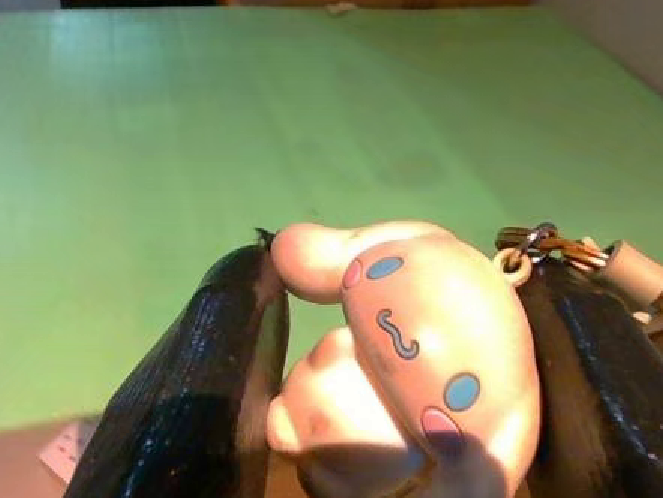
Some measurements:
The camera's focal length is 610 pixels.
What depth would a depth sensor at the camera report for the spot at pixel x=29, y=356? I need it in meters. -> 0.312 meters
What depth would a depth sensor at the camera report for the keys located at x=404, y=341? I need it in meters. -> 0.070 meters
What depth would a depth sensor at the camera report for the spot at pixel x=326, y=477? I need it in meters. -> 0.075 meters
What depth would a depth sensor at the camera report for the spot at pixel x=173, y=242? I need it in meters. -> 0.379 meters
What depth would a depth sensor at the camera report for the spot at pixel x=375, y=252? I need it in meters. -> 0.080 meters
